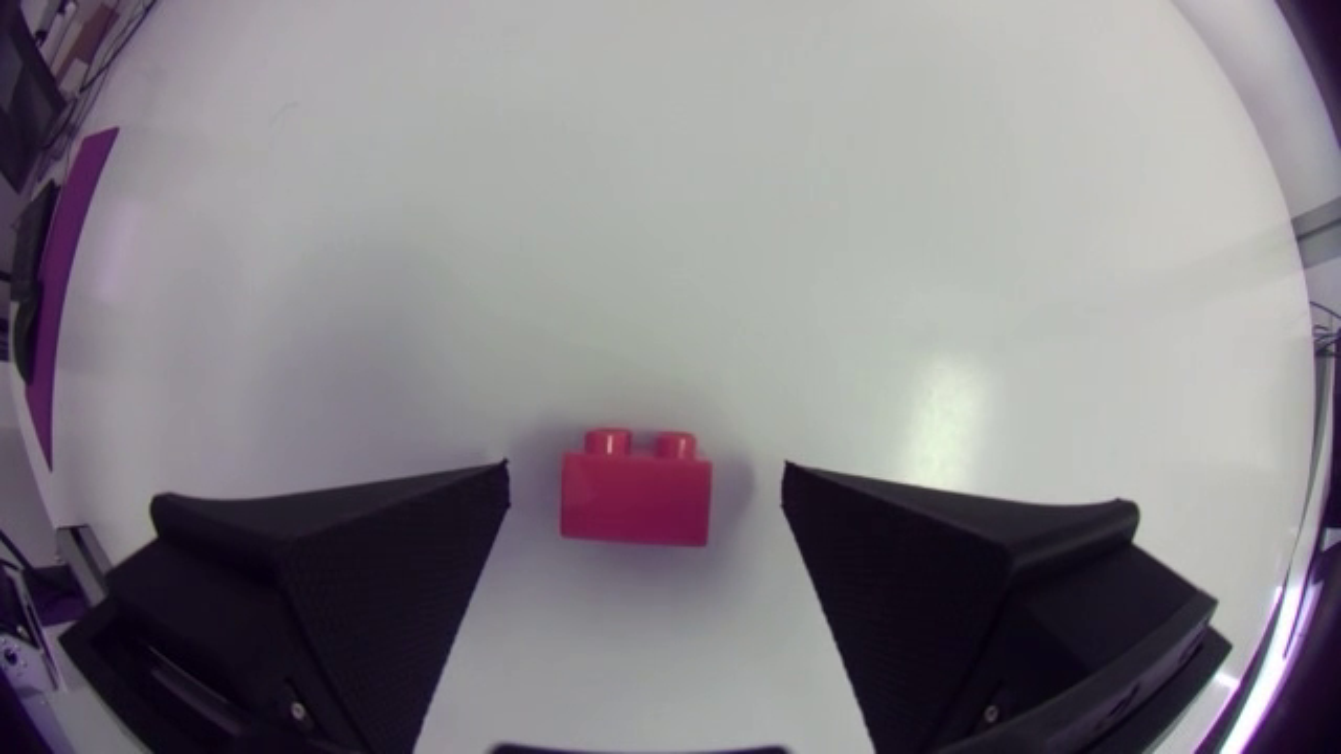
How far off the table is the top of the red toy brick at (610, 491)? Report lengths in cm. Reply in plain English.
The top of the red toy brick at (610, 491) is 2 centimetres above the table.

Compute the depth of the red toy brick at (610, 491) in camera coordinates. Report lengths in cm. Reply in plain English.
The red toy brick at (610, 491) has a depth from the camera of 11 centimetres.

